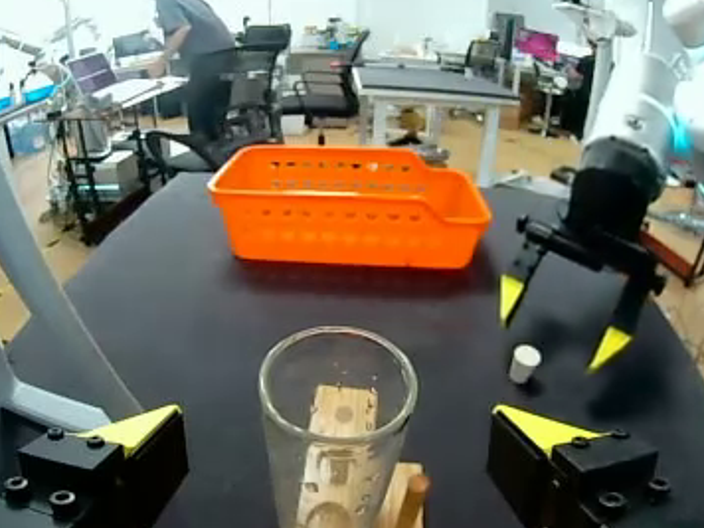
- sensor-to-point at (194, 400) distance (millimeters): 293
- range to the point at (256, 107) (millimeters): 1837
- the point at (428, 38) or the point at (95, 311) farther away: point at (428, 38)
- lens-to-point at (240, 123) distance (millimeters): 1890
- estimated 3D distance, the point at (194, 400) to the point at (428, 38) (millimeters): 3975
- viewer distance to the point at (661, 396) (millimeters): 290
